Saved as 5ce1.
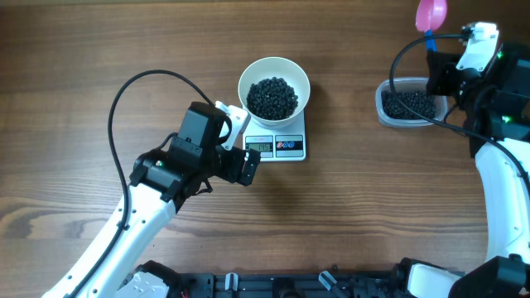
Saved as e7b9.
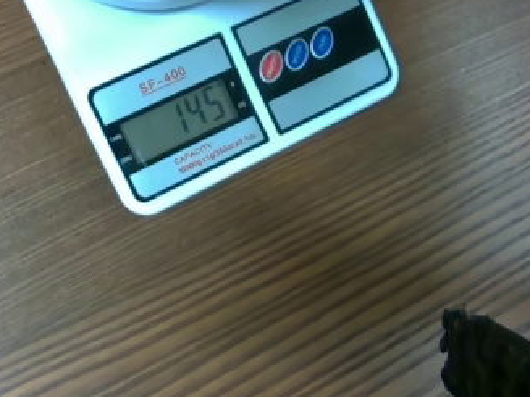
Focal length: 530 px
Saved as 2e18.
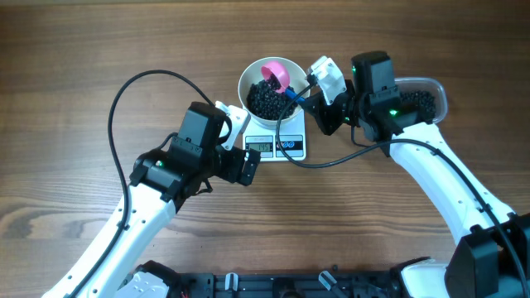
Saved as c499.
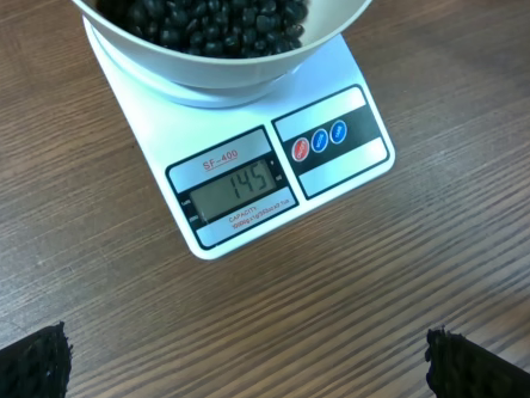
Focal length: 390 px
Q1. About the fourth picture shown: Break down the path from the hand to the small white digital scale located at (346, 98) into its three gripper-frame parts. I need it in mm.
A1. Approximately 59 mm to the right, 28 mm up and 192 mm forward.

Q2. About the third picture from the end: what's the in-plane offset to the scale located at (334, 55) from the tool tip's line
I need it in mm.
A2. Translate 59 mm to the right and 2 mm up.

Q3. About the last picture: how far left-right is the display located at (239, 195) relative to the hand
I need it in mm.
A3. Should be 11 mm to the left.

